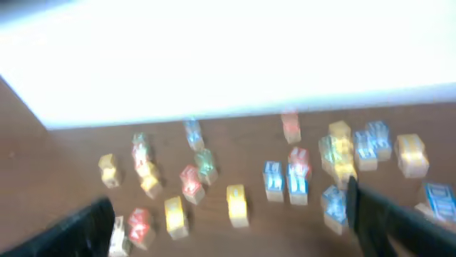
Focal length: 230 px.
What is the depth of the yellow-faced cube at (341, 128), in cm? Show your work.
Actual size ≈ 4.4 cm
Edges: (329, 130), (349, 128)
Size in pixels = √((349 - 329)² + (130 - 128)²) = 20 px
Distance = focal length × actual size / size in pixels = 230 × 4.4 / 20 = 50.6 cm
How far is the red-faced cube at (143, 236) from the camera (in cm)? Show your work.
Actual size ≈ 4.1 cm
Edges: (132, 228), (151, 241)
Size in pixels = √((151 - 132)² + (241 - 228)²) = 23 px
Distance = focal length × actual size / size in pixels = 230 × 4.1 / 23 = 41.0 cm
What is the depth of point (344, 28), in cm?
47.7
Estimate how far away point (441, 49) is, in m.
0.463
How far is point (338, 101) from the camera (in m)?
0.573
